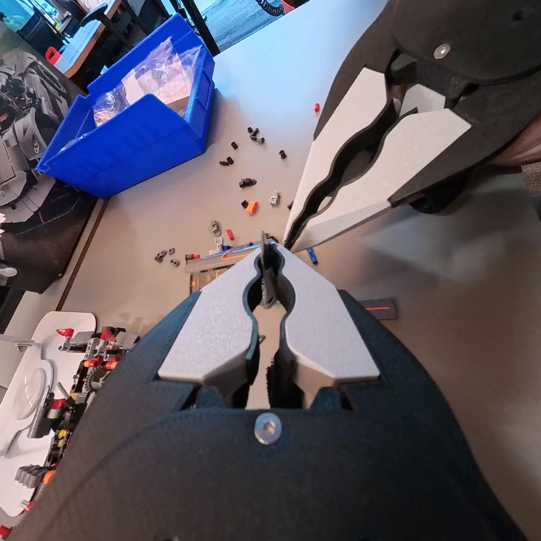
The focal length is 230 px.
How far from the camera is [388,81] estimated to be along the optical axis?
118 mm

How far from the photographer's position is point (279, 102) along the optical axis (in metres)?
0.330

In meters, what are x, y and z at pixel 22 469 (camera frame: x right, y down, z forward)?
(-0.213, 0.171, 0.195)

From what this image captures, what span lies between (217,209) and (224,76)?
325mm

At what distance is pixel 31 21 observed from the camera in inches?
102.91

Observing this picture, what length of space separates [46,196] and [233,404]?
495 mm

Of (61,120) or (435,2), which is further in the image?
(61,120)

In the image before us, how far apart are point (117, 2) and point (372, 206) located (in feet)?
8.595

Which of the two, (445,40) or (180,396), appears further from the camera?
(445,40)

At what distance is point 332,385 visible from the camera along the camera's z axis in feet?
0.204

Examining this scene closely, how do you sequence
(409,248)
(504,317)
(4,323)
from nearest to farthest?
(504,317) → (409,248) → (4,323)

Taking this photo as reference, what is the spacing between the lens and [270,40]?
16.14 inches

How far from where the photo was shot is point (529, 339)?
0.134 meters

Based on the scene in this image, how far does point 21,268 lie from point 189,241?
31.6cm

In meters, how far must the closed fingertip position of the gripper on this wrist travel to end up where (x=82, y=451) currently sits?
0.123

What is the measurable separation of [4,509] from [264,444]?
0.439 m

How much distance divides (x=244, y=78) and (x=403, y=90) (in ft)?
1.280

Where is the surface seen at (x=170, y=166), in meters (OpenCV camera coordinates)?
(-0.171, -0.178, 0.389)

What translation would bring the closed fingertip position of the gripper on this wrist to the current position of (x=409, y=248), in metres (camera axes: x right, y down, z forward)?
(0.111, -0.002, 0.030)

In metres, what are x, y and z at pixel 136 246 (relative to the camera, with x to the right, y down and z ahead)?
(-0.208, -0.037, 0.351)

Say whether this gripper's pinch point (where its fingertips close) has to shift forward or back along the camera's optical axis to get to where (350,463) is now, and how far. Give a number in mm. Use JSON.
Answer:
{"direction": "back", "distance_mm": 108}

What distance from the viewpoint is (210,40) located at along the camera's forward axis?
117.0 cm

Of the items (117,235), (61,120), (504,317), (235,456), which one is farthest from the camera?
(61,120)

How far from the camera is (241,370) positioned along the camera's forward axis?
0.229ft

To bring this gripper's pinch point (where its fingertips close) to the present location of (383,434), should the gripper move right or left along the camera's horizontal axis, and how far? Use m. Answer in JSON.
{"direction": "right", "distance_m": 0.024}

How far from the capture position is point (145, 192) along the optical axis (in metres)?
0.403
